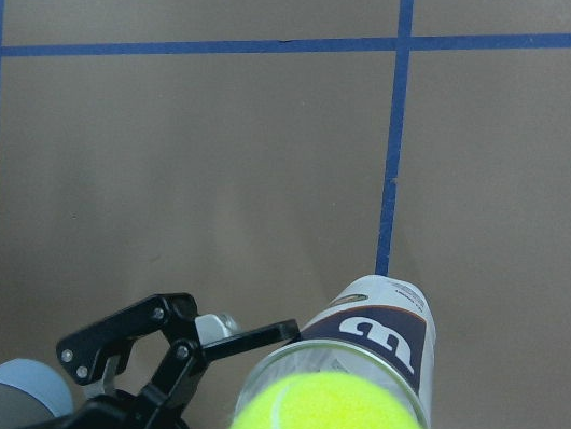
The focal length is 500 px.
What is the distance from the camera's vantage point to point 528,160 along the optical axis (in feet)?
1.164

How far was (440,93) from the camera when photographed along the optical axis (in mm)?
373

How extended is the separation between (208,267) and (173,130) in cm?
12.5

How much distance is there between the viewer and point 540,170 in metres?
0.352

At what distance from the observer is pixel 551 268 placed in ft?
1.149

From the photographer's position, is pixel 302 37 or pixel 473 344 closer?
pixel 473 344

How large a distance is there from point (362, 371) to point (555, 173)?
0.250 meters

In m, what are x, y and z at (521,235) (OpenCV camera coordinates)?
(0.170, 0.015, 0.356)

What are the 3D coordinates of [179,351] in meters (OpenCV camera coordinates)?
(-0.044, 0.056, 0.203)

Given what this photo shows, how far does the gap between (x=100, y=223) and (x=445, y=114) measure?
0.319m

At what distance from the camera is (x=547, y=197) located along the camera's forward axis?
1.151 feet

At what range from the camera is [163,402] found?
202 mm

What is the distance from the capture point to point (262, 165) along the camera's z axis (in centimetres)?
41.7

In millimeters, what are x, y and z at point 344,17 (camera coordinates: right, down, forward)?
(46, -155, 395)

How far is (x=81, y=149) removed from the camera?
1.554 ft

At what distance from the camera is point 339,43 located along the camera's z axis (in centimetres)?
39.7

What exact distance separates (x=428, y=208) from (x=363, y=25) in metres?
0.151

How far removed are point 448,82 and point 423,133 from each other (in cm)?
4.1

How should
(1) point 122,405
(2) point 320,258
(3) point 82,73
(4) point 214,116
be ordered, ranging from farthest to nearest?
(3) point 82,73 > (4) point 214,116 > (2) point 320,258 > (1) point 122,405

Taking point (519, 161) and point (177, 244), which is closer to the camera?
point (519, 161)

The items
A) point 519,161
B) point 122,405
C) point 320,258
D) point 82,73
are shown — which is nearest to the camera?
point 122,405

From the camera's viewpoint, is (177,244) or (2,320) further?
(2,320)

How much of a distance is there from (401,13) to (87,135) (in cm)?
29.9
